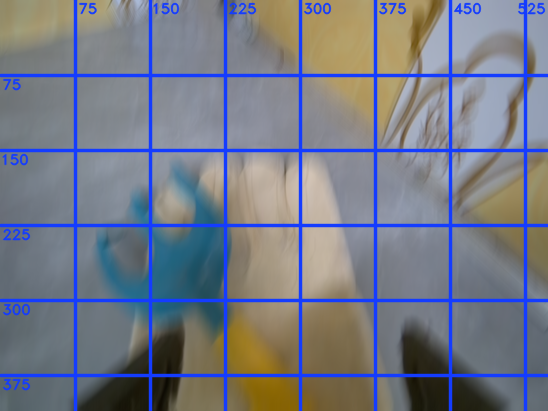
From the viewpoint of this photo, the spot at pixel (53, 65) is two hundred eighty-six millimetres away.
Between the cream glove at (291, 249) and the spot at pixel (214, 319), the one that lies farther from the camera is the cream glove at (291, 249).
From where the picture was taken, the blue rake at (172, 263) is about one hundred thirty-one millimetres away.
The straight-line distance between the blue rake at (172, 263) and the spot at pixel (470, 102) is two hundred eighty-three millimetres.
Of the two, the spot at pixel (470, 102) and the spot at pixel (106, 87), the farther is the spot at pixel (106, 87).
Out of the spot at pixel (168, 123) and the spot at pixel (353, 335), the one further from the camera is the spot at pixel (168, 123).
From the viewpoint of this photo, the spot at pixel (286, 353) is one hundred twenty-seven millimetres away.
